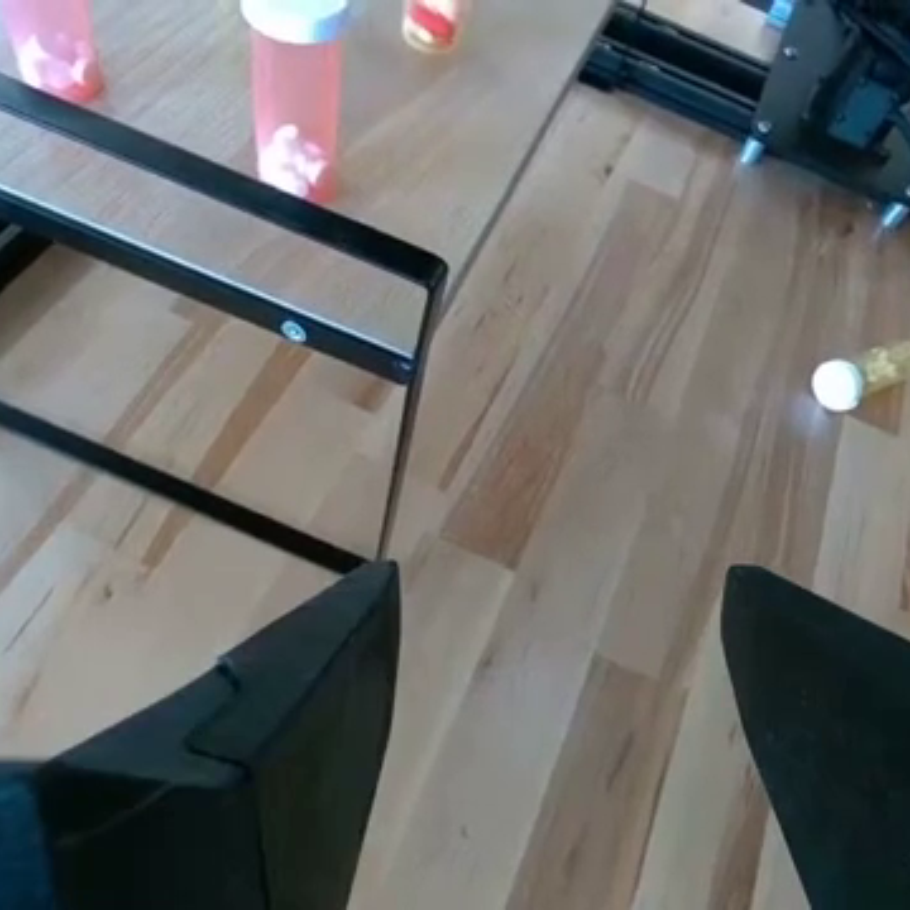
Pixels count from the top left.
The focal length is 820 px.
- For this image, determine the depth of the white cap at (837, 377). Reply in plain English.
- From the lens, the white cap at (837, 377) is about 44.0 cm away.
- pointing at the red-pink bottle at (304, 122): required horizontal and vertical move
Reply in plain English.
- Pointing the fingers straight at the red-pink bottle at (304, 122) calls for a shift of 6.7 cm left and 6.7 cm up.
- Going 6.5 cm along the direction the fingers point: short of the red-pink bottle at (304, 122) still? Return a boolean.
- True
- Does the end effector have to travel left to line up with the white cap at (837, 377)? Return a boolean.
- False
